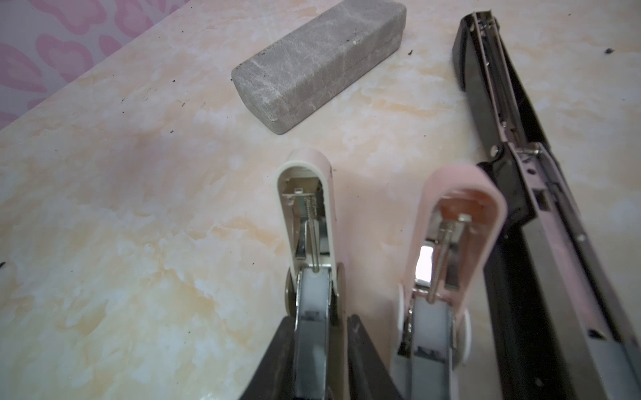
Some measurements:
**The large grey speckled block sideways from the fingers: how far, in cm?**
Left by 1.1 cm.

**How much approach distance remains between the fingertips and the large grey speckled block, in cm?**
14.0 cm.

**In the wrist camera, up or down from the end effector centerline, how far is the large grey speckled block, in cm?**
Up by 9.4 cm.

